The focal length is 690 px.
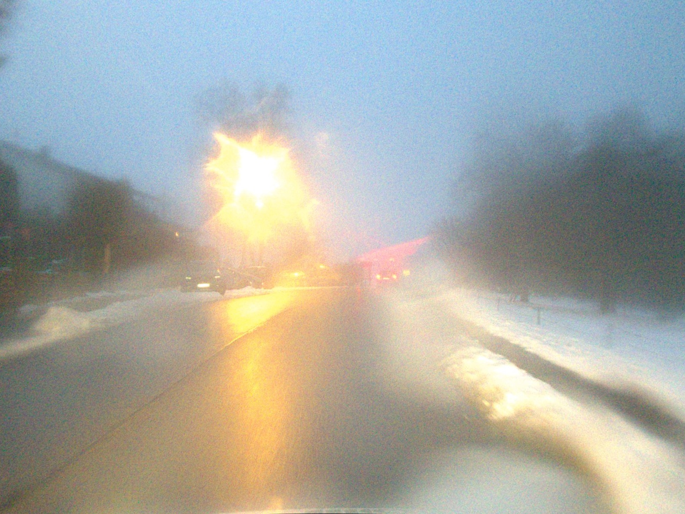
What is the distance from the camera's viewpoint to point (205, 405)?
7.16 m

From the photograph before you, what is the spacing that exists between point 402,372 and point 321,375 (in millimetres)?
1223

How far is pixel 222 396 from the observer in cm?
769

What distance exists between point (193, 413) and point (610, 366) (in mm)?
5161

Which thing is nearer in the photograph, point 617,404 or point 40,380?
point 617,404

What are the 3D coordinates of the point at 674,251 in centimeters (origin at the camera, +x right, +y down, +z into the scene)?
(1326, -22, 2802)

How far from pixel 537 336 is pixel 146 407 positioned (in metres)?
7.23

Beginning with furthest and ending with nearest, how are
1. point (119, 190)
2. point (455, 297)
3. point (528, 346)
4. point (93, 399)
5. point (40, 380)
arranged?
1. point (119, 190)
2. point (455, 297)
3. point (528, 346)
4. point (40, 380)
5. point (93, 399)

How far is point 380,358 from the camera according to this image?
1077 centimetres

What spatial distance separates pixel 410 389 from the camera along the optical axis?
8.09 m

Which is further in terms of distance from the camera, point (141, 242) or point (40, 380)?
point (141, 242)

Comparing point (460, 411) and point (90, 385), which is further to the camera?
point (90, 385)

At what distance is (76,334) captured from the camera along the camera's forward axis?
1315cm

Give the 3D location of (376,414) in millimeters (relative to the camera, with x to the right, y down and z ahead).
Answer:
(335, 1495, 6891)

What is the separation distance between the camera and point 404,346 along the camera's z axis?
12199 millimetres

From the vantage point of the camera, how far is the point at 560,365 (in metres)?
9.61

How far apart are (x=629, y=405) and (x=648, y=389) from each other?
2.18 feet

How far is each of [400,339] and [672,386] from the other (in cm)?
673

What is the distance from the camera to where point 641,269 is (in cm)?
2969

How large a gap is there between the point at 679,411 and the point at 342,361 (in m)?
5.02

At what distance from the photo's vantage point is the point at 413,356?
433 inches

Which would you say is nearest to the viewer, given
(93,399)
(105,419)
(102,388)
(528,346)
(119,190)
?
(105,419)

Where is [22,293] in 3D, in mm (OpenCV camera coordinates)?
(-8336, 893, 17768)
